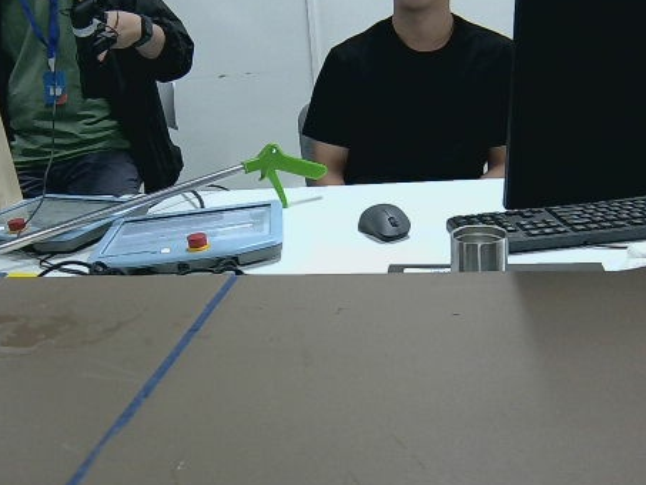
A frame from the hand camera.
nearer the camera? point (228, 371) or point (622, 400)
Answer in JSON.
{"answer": "point (622, 400)"}
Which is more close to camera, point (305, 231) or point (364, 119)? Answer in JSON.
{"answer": "point (305, 231)"}
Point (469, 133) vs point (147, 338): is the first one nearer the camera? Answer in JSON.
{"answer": false}
